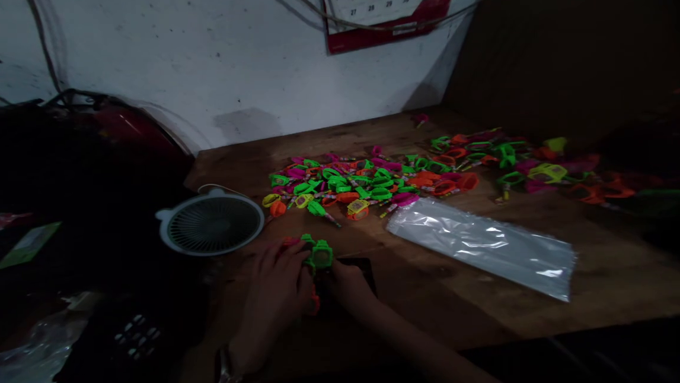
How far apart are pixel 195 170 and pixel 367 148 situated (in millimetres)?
690

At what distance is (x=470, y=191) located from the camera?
50.3 cm

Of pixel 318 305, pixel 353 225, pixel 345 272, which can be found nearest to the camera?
pixel 318 305

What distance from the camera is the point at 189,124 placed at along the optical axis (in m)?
0.68

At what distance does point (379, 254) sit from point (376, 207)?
148 mm

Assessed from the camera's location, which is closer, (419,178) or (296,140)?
(419,178)

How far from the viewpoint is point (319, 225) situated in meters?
0.46

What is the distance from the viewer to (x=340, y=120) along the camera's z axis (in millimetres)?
846

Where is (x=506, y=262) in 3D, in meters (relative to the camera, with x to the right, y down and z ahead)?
(0.295, 0.169, 0.376)

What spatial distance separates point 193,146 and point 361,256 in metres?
0.91

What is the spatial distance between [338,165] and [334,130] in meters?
0.38

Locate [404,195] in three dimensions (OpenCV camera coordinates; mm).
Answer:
(155, 14, 483)

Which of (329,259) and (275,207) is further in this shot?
(275,207)

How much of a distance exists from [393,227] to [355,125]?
0.64 metres

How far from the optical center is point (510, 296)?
33.8 cm

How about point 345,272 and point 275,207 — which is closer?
point 345,272

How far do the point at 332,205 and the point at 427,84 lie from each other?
0.78 metres

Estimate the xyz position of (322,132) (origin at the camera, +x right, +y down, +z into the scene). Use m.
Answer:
(-0.081, -0.348, 0.831)

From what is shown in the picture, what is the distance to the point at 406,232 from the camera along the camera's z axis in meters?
0.43

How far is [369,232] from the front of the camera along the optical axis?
17.22 inches

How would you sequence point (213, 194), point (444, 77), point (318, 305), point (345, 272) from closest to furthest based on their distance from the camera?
point (318, 305) < point (345, 272) < point (213, 194) < point (444, 77)

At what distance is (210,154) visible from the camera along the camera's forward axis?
2.564ft

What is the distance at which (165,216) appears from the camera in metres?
0.30
